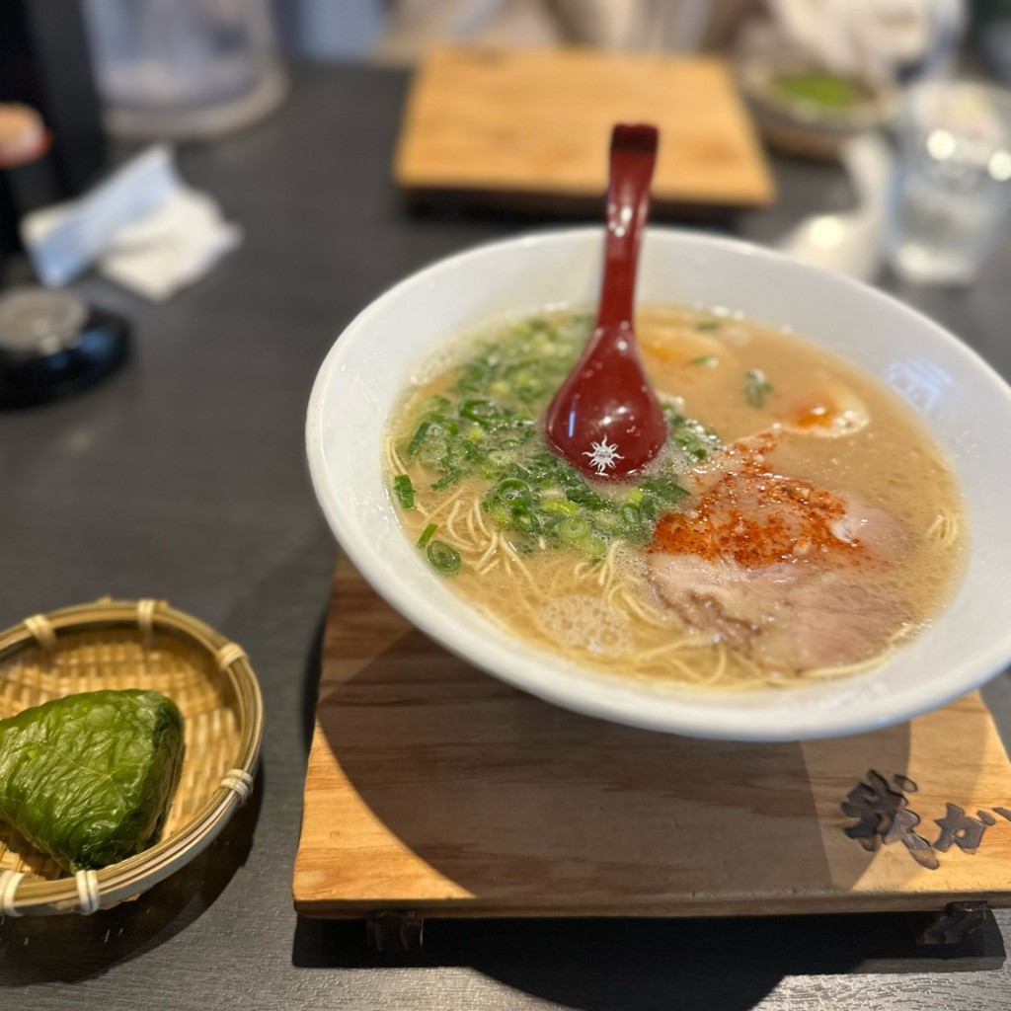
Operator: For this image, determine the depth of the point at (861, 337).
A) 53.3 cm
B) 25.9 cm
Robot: A
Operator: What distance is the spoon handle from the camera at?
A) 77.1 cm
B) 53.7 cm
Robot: B
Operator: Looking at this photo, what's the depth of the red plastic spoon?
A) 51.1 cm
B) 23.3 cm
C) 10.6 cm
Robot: A
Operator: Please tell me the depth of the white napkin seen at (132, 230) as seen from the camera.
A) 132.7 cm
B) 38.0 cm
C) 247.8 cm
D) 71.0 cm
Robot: D
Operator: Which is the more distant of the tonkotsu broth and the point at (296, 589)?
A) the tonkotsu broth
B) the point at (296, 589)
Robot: B
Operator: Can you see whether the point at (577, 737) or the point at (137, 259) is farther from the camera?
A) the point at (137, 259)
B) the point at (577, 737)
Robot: A
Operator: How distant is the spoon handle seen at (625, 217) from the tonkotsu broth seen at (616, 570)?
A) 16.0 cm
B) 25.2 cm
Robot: A
